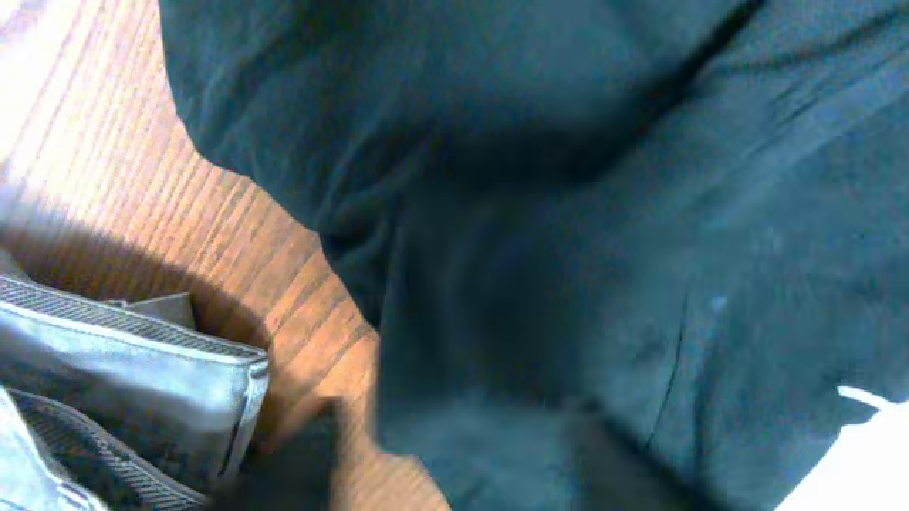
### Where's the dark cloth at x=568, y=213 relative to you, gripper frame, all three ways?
Reaching the dark cloth at x=568, y=213 means the fingers travel 3.5 cm to the right, 2.2 cm up and 6.2 cm forward.

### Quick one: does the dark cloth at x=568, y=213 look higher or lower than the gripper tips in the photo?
In the photo, the dark cloth at x=568, y=213 appears higher than the gripper tips.

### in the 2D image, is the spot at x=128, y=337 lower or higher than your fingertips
The spot at x=128, y=337 is higher in the 2D image.

